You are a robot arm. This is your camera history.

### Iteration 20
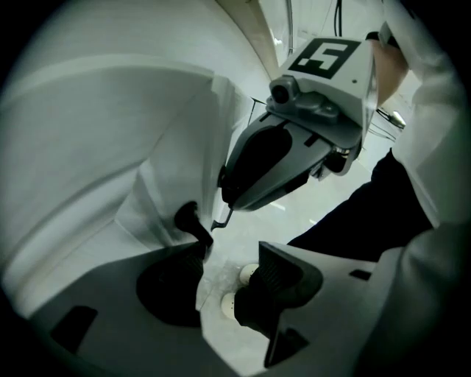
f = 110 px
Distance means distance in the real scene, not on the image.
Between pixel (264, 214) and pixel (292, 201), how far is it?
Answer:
My estimate is 416mm.
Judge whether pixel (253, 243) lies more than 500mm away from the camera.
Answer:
yes
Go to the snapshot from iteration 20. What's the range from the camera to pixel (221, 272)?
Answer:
502mm.

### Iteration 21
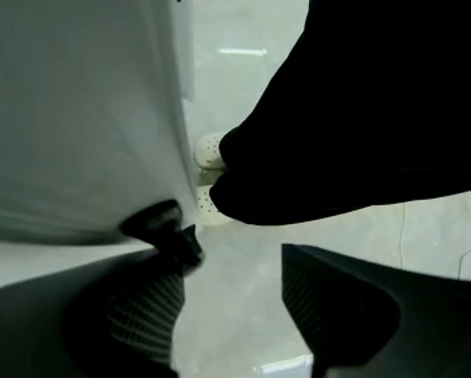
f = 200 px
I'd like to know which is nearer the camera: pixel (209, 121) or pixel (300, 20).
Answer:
The closer one is pixel (209, 121).
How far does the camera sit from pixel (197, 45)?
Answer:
Close to 788mm.
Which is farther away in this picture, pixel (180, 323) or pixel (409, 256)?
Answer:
Pixel (409, 256), I'd say.
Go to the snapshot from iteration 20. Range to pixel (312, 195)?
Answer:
Pixel (312, 195) sits about 1252mm away.
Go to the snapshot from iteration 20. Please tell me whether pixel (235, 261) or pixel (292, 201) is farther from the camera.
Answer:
The more distant is pixel (292, 201).
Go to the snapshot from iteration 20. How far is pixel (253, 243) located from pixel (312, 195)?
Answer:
I'd say 1086mm.
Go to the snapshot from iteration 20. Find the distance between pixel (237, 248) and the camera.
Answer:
Pixel (237, 248) sits about 620mm away.
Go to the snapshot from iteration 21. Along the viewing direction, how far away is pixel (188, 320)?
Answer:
Maybe 598mm.
